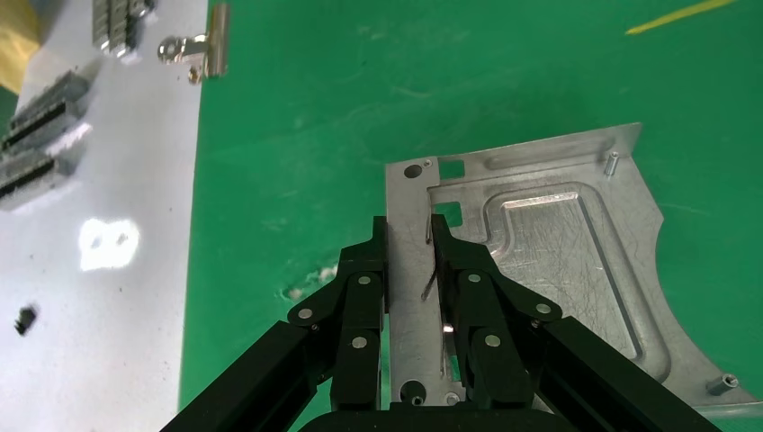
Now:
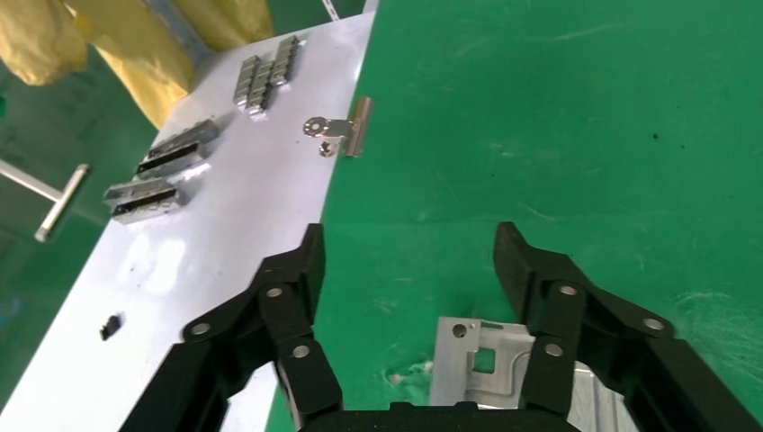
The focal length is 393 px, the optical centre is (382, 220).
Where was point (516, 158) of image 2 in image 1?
[385, 39]
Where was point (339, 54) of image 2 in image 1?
out of view
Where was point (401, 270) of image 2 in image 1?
[285, 184]
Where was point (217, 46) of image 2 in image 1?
out of view
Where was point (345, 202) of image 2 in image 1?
[218, 126]
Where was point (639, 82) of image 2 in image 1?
out of view
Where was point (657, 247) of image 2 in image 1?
[528, 102]
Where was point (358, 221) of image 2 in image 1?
[235, 144]
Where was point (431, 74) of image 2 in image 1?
out of view
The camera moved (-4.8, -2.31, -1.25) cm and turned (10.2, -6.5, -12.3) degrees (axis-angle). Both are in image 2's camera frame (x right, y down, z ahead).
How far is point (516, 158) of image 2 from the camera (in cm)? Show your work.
Match in image 1: (385, 39)
Lens distortion: small
With the camera's turn undone = (385, 39) rotated by (-10.2, 6.5, 12.3) degrees = (458, 125)
Parallax in x = 458 − 516 = -58 px
Pixels from centre = 458 − 382 = 76 px
Depth = (focal length × move right − pixels from centre × move ahead) ÷ parallax = (393 × (-4.8) − 76 × (-1.25)) ÷ (-58) = (-1886.4 − (-95)) ÷ (-58) = -1791.4 ÷ (-58) = 30.9 cm
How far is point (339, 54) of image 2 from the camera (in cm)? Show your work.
Match in image 1: out of view, so can't triangulate
Estimated depth ≈ 68.3 cm
